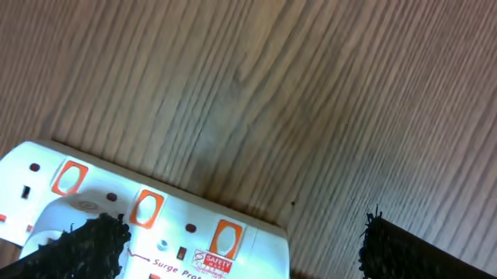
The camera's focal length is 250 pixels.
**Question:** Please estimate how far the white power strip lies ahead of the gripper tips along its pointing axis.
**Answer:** 0.044 m

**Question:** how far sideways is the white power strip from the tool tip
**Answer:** 0.031 m left

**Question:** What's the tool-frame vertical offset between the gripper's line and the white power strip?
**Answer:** 0.053 m down

